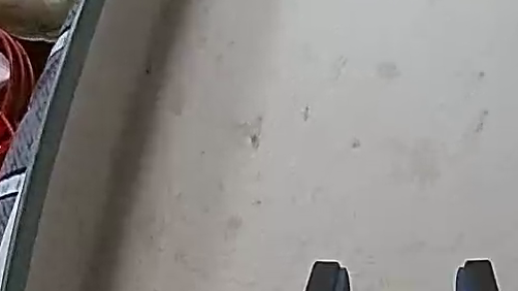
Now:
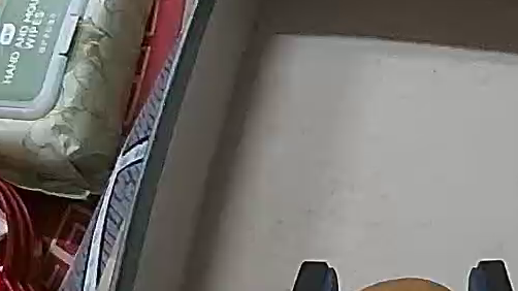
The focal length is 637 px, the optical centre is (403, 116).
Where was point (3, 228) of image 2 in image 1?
[5, 74]
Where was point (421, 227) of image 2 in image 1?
out of view
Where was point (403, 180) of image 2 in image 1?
out of view
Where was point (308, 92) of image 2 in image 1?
out of view
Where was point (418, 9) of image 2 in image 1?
out of view
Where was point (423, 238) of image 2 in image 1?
out of view
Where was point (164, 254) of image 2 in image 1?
out of view
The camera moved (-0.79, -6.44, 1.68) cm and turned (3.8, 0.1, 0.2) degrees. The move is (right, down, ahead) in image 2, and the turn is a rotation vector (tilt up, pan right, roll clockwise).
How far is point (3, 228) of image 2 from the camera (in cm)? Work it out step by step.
Same point in image 1: (5, 74)
Lens distortion: too large to triangulate
Depth ≈ 29.8 cm
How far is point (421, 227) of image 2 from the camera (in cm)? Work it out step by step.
Same point in image 1: out of view, so can't triangulate
Depth ≈ 14.4 cm
